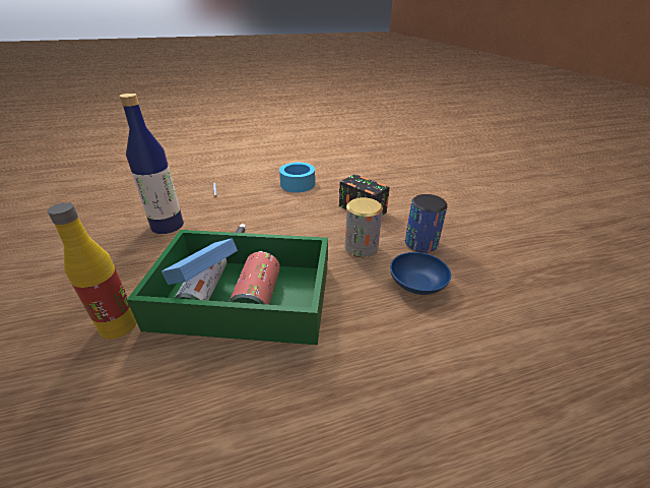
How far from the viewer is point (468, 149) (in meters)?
1.281

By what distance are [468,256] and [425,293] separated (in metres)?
0.193

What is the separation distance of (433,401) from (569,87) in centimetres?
236.0

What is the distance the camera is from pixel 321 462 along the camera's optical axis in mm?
434

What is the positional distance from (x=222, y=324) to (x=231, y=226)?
1.144ft

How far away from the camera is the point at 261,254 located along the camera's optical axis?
2.160 feet

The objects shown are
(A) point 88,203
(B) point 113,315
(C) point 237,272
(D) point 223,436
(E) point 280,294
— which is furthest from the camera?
(A) point 88,203

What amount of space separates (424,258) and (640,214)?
0.655 meters

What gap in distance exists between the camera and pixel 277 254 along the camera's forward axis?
28.24 inches

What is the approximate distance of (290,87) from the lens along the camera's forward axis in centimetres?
207.0

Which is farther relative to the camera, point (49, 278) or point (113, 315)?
point (49, 278)

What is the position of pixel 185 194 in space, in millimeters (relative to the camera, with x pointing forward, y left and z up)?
(994, 393, 138)

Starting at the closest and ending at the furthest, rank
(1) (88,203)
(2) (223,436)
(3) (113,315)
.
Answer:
(2) (223,436), (3) (113,315), (1) (88,203)

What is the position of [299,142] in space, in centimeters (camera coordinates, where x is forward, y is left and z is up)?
(133.3, 9.8, 38.1)

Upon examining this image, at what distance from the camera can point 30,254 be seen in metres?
0.768

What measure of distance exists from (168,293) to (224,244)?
0.477 feet

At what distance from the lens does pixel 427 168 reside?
114.8 cm

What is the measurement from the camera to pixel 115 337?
58.4 centimetres

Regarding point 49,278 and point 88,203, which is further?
point 88,203

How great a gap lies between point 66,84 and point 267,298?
7.662ft

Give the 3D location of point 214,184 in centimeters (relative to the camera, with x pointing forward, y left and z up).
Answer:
(102.9, 32.1, 17.3)

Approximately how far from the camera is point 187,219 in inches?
35.01
